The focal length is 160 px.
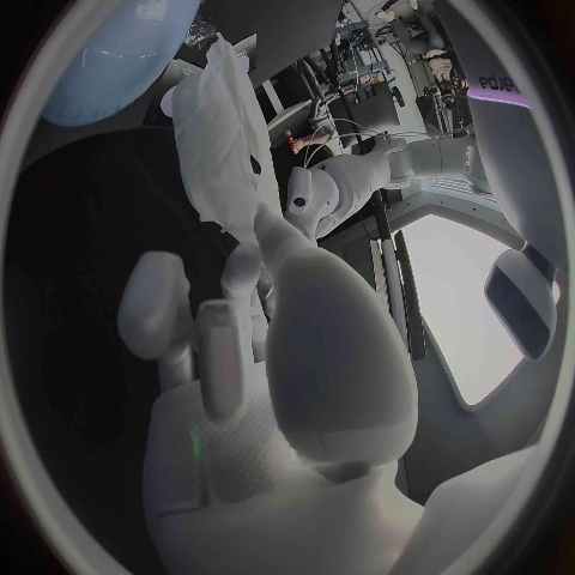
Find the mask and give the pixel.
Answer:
[221,133]

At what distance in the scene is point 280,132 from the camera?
56.72 inches

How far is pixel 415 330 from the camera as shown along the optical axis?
1.223 feet

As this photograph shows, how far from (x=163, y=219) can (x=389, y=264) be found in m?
0.911

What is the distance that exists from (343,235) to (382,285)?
2170 mm

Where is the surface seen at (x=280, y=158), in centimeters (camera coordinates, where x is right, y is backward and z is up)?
(-3.0, -209.9, 150.4)

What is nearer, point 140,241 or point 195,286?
point 140,241

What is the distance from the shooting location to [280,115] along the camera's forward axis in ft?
3.705

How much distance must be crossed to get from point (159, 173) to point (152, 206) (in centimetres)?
19.3

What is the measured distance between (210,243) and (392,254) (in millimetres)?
869

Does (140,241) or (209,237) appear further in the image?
(209,237)

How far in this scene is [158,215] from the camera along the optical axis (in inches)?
21.51

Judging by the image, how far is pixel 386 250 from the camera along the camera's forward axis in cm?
51.1

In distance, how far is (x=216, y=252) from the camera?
2.848 ft

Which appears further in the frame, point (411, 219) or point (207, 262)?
point (411, 219)

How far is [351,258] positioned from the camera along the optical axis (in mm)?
2044

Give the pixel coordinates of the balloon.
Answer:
(114, 54)

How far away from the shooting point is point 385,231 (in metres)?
0.529

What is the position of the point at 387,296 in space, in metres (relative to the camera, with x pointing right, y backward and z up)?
(0.340, -0.463, -0.026)
